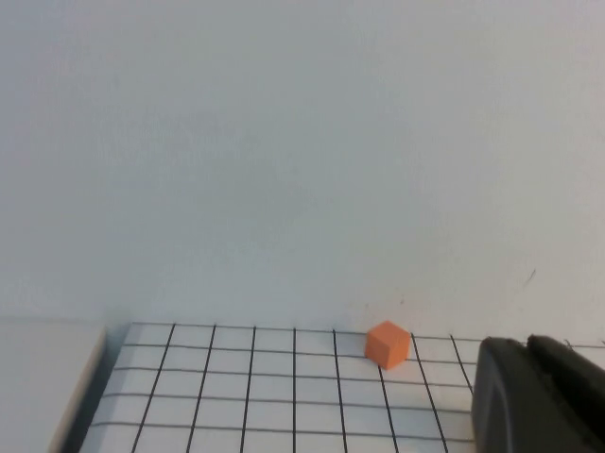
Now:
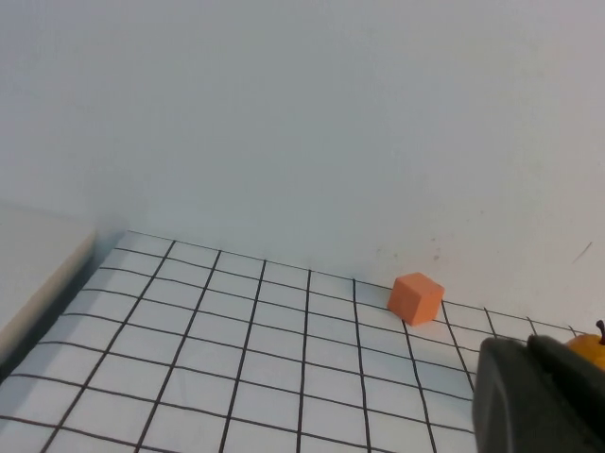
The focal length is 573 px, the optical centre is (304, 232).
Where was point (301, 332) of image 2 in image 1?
[290, 400]
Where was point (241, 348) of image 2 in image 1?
[241, 429]
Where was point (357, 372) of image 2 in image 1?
[340, 432]
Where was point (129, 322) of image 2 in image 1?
[146, 423]
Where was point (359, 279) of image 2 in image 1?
[338, 330]
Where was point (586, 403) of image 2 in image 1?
on the gripper
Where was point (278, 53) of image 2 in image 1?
[231, 166]
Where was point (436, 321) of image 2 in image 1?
[408, 360]
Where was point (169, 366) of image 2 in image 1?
out of view
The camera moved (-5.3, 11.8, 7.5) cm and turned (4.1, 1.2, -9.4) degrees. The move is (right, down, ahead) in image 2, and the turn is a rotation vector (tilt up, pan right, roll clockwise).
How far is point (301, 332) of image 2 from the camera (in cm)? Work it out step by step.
Same point in image 1: (290, 400)
Lens distortion: small
With the camera's turn undone = (290, 400) rotated by (-4.1, -1.2, 9.4) degrees = (246, 440)
Disparity in y = 440 - 332 = 108 px
Pixels from centre = 440 - 232 = 208 px
Depth = (focal length × move down - pixels from centre × move ahead) / disparity = (573 × 11.8 - 208 × 7.5) / 108 = (6761.4 - 1560) / 108 = 5201.4 / 108 = 48.2 cm
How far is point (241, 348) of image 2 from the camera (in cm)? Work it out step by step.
Same point in image 1: (241, 429)
Lens distortion: small
With the camera's turn undone = (241, 429) rotated by (-4.1, -1.2, 9.4) degrees = (191, 462)
Disparity in y = 462 - 348 = 114 px
Pixels from centre = 462 - 232 = 230 px
Depth = (focal length × move down - pixels from centre × move ahead) / disparity = (573 × 11.8 - 230 × 7.5) / 114 = (6761.4 - 1725) / 114 = 5036.4 / 114 = 44.2 cm
